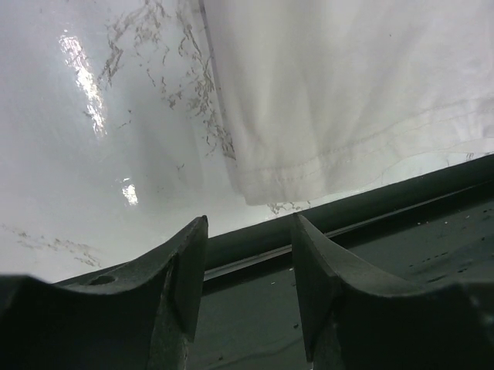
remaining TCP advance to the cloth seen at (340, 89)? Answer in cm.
5.6 centimetres

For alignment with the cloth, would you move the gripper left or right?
right

